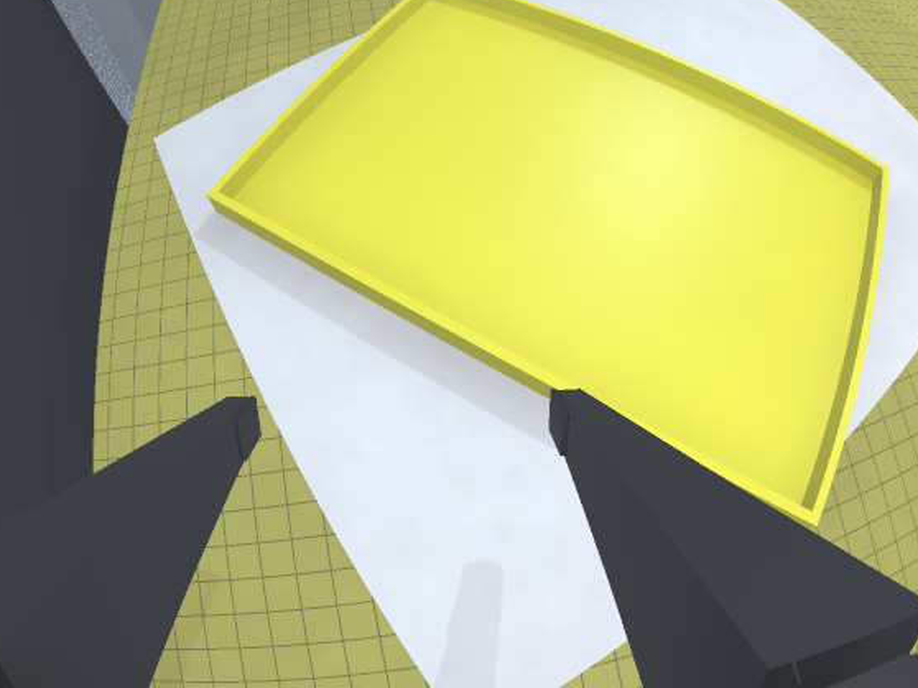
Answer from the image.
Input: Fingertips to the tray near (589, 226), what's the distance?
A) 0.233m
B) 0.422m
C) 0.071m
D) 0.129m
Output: D
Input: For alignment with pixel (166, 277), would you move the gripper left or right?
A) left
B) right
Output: A
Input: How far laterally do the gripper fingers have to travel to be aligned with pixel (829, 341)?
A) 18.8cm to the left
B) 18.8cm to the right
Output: B
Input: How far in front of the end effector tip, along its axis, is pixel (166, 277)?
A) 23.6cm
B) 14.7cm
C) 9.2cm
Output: C
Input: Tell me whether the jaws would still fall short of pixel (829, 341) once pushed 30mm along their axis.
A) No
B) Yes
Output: B
